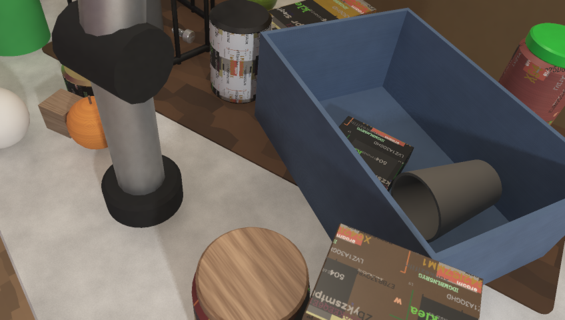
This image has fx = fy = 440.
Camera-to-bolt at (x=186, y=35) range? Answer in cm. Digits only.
64.5

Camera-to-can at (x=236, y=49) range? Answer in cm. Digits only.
51.2

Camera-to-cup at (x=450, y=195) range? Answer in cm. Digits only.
41.2

